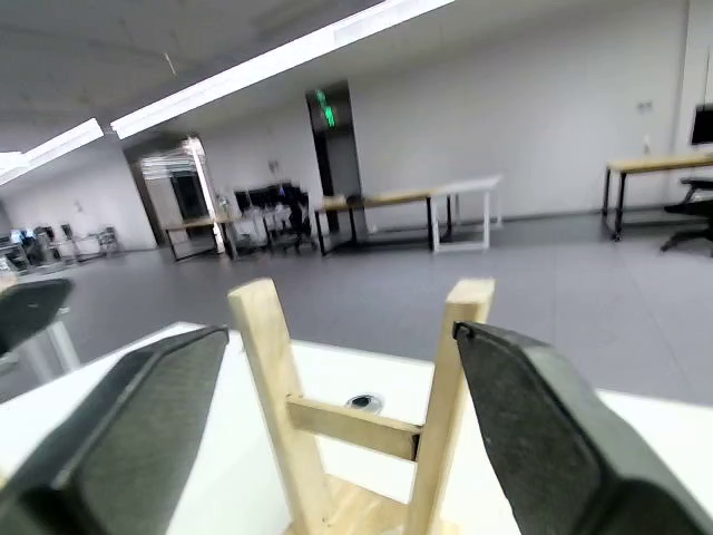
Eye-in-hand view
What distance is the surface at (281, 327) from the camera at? About 196 mm.
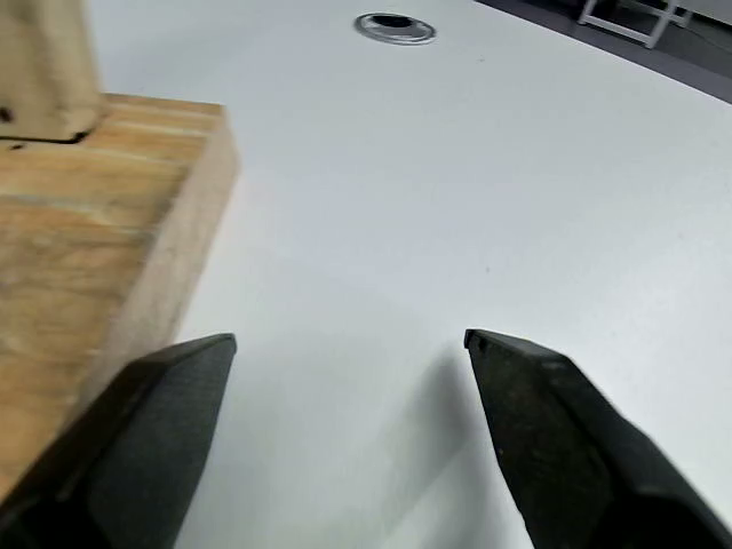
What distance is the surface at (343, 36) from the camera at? About 257 mm.
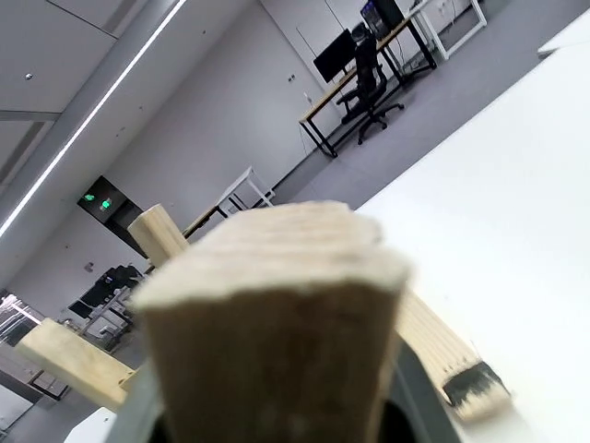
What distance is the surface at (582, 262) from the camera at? About 202 mm.
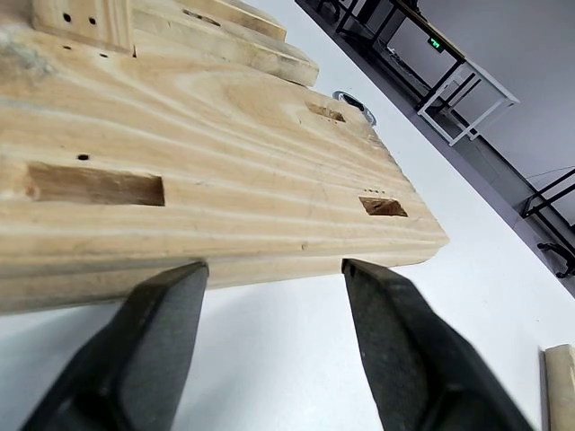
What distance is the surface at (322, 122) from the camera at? About 205 mm.
